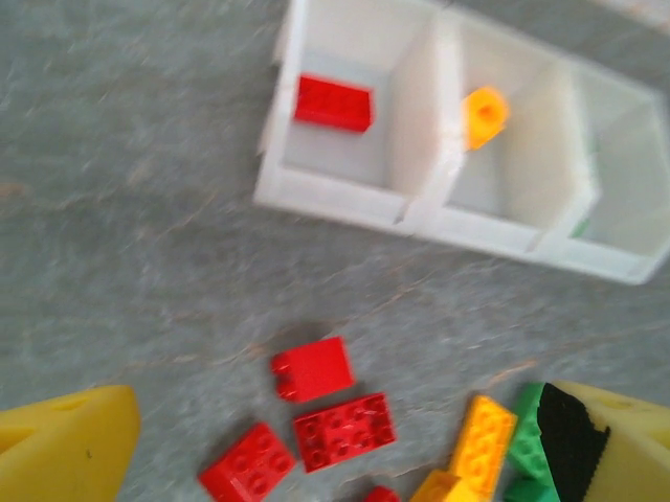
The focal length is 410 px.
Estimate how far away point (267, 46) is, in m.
0.350
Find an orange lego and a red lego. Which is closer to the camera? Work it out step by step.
Orange lego: pixel (477, 459), depth ≈ 28.9 cm
Red lego: pixel (312, 370), depth ≈ 24.9 cm
Comparison: 24.9 < 28.9
Closer to the camera: red lego
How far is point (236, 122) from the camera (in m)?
0.318
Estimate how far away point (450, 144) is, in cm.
27.8
